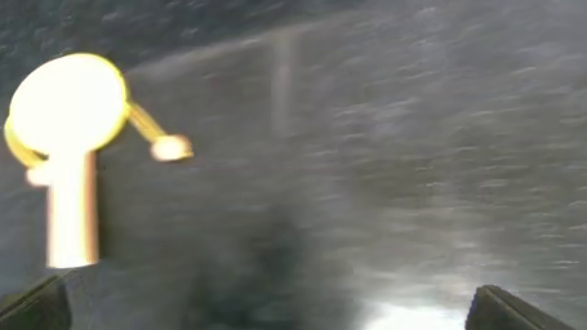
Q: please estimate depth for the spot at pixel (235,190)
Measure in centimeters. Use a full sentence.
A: From where the picture was taken, the spot at pixel (235,190) is about 20 centimeters away.
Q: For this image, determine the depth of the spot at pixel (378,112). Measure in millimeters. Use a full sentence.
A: From the viewpoint of this photo, the spot at pixel (378,112) is 211 millimeters away.
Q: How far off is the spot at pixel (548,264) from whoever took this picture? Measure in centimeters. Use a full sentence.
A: From where the picture was taken, the spot at pixel (548,264) is about 20 centimeters away.
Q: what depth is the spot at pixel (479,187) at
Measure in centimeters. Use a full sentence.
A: The distance between the lens and the spot at pixel (479,187) is 21 centimeters.
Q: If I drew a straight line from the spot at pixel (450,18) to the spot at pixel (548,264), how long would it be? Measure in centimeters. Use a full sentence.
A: The 3D distance between the spot at pixel (450,18) and the spot at pixel (548,264) comes to 13 centimeters.
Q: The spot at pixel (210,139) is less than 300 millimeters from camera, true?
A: yes
